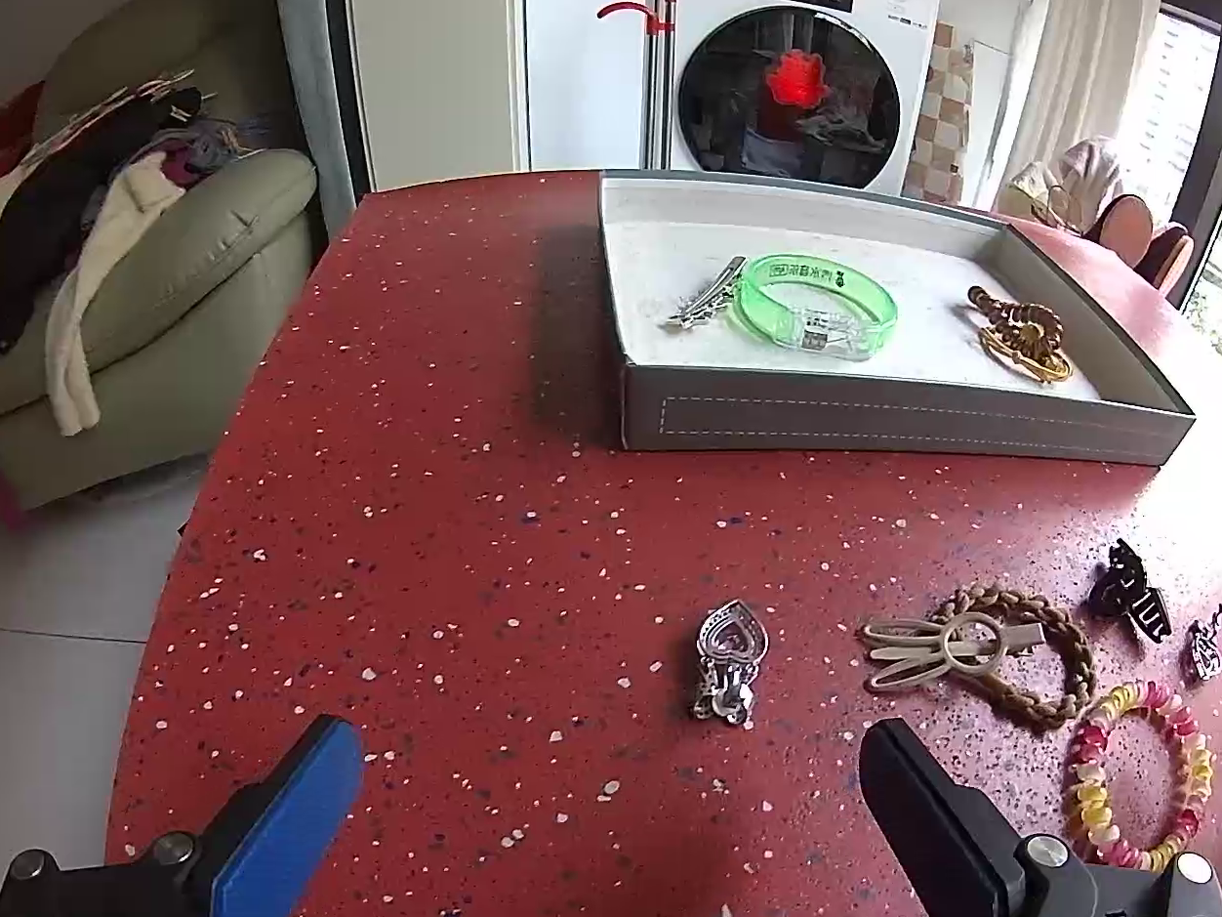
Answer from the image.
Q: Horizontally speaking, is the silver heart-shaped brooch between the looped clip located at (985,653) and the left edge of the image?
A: yes
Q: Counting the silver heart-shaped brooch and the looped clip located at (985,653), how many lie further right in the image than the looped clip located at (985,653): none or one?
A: none
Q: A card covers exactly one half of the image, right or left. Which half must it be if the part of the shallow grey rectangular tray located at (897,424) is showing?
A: left
